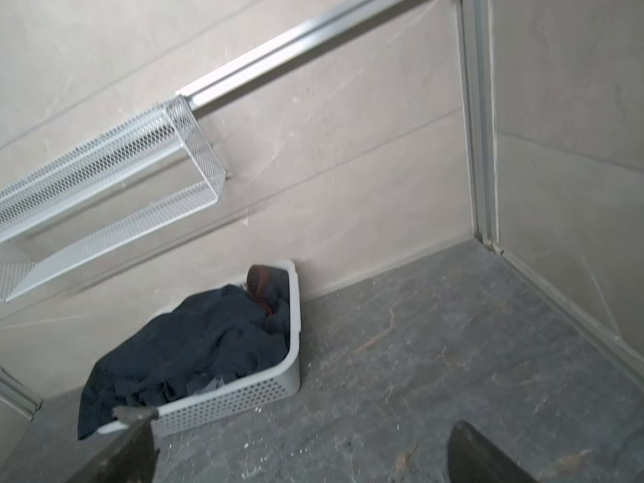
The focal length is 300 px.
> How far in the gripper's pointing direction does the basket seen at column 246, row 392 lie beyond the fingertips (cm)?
Close to 25.3 cm.
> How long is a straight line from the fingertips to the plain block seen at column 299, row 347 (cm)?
I can't spot any plain block.
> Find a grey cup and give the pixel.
I don't see any grey cup in this image.
